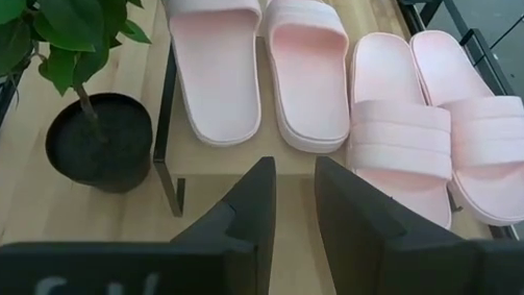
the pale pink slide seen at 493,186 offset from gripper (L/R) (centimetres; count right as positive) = 22.1
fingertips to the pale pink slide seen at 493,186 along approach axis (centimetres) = 20.0
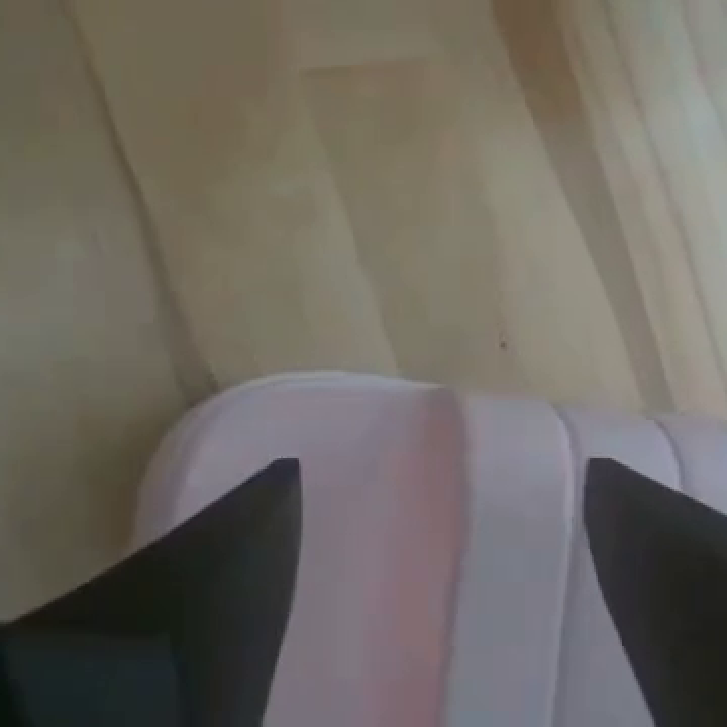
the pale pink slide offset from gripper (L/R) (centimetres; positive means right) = 0.2
